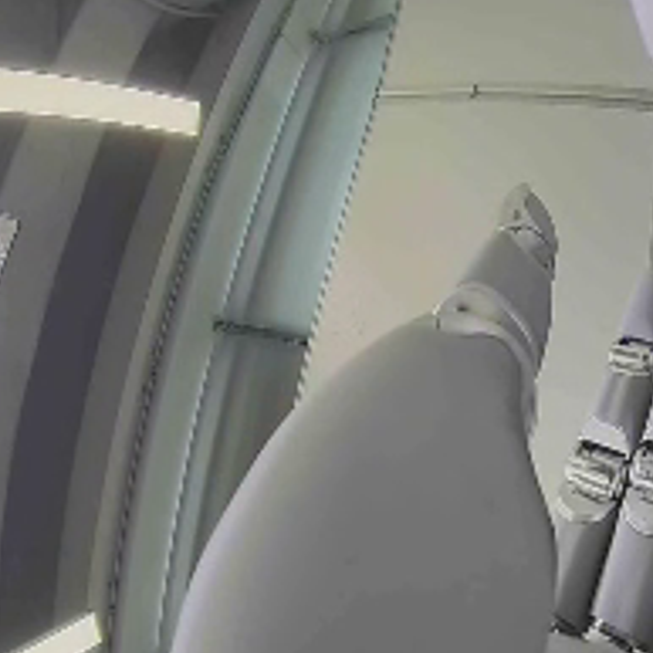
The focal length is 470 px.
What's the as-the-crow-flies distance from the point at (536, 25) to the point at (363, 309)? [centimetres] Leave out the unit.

80.7

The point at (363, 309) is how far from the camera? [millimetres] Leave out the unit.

1246

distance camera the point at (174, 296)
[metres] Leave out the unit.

1.940

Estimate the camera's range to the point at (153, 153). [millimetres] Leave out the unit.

2073

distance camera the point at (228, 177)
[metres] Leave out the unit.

2.011

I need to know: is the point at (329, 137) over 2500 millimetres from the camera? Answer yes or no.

no

